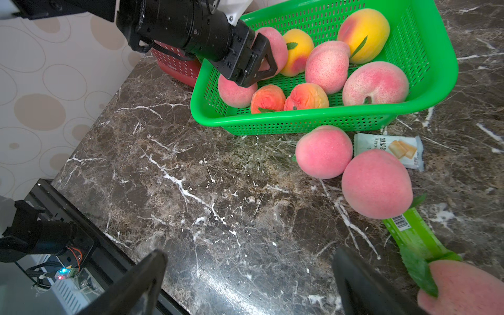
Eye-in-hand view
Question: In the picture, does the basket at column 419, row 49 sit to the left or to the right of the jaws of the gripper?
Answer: Right.

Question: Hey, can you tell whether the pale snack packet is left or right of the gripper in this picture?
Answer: Right.

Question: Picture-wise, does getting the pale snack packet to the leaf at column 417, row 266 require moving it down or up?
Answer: Down.

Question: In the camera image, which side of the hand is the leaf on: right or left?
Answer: Right.

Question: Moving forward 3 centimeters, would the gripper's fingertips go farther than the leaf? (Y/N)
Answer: N.

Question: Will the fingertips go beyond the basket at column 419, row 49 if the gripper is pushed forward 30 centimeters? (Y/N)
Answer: Y.

